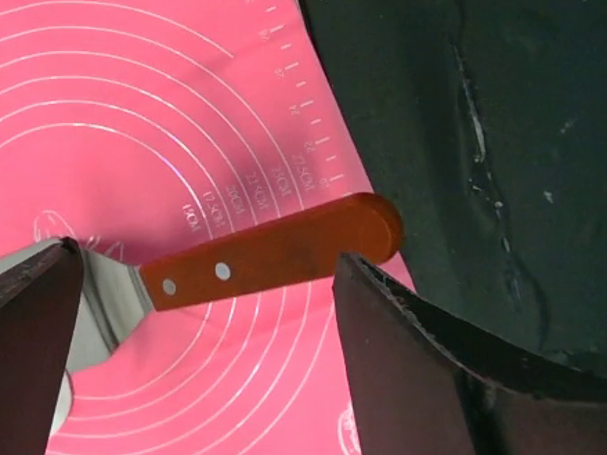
[request] quick check: the spot at pixel (58, 364) or the spot at pixel (521, 116) closer to cam?
[reply] spot at pixel (58, 364)
[request] the depth at the spot at pixel (155, 116), in cm? Digits only.
[reply] 28.6
[request] closer to camera: the spot at pixel (8, 237) or the spot at pixel (391, 320)?
[reply] spot at pixel (391, 320)
[request] What's the depth of the spot at pixel (354, 79) in this frame, in cm? Digits only.
[reply] 28.6
